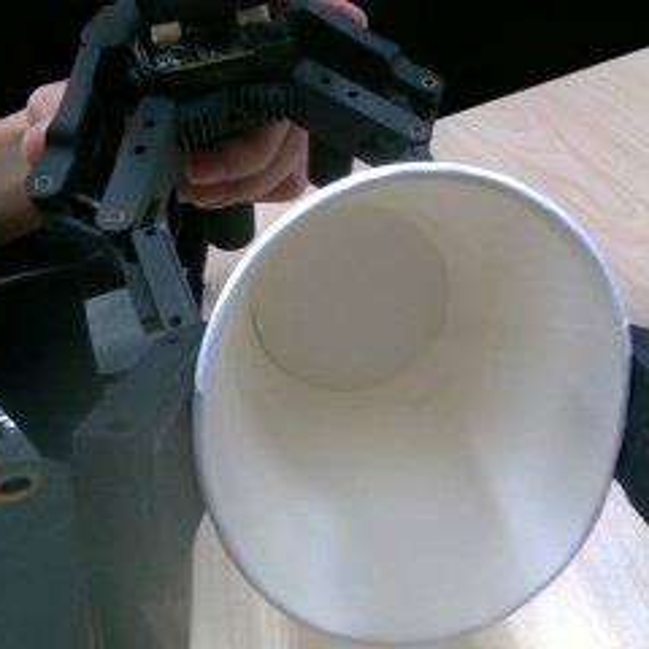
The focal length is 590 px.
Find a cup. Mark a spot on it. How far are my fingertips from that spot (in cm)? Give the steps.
Where the fingertips would meet: at (407, 357), depth ≈ 11.2 cm
Cup: at (412, 379), depth ≈ 14.6 cm
Ahead = object depth − fingertip depth = 14.6 − 11.2 = 3.4 cm
Right of the fingertips ≈ 0.4 cm
Down from the fingertips ≈ 0.8 cm
Distance = √(ahead² + right² + down²) = √(3.4² + 0.4² + 0.8²) = 3.5 cm
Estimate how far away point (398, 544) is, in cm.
9.6
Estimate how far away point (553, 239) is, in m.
0.085
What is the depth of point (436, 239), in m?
0.127
